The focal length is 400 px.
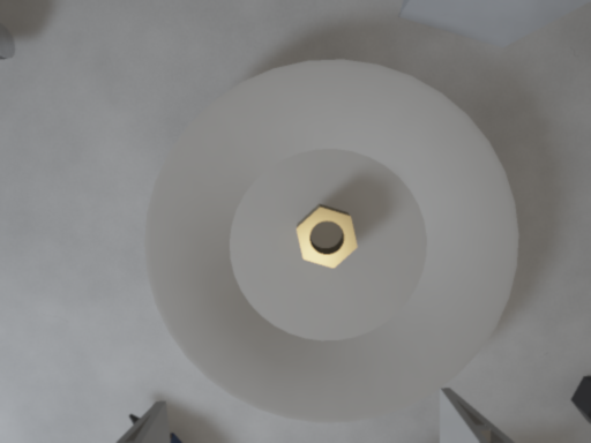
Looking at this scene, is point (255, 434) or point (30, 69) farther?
point (255, 434)

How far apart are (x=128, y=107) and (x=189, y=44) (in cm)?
4.3

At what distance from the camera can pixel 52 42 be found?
19.3 cm

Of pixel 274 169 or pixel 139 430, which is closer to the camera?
pixel 139 430

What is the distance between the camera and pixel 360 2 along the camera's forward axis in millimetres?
186

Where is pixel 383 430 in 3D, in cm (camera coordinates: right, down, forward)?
(4.9, 11.6, 22.3)

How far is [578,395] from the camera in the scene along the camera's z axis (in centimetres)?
21.3

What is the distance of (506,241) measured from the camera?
0.613ft

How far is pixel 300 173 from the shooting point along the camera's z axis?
0.644 feet

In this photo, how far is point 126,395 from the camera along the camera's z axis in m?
0.224

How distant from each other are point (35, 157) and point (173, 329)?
111 millimetres

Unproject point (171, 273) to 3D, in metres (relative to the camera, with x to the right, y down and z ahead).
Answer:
(-0.060, 0.025, 0.196)

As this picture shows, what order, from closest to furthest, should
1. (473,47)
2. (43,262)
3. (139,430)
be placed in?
(139,430)
(473,47)
(43,262)

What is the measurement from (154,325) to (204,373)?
0.129 feet

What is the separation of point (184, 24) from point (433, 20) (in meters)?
0.114

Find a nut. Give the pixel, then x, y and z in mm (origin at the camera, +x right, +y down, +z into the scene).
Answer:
(331,252), at (17, 15, 193)

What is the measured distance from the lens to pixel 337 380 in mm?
206

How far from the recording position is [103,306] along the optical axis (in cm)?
21.5

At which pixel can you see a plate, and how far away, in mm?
(382,292), 206 mm
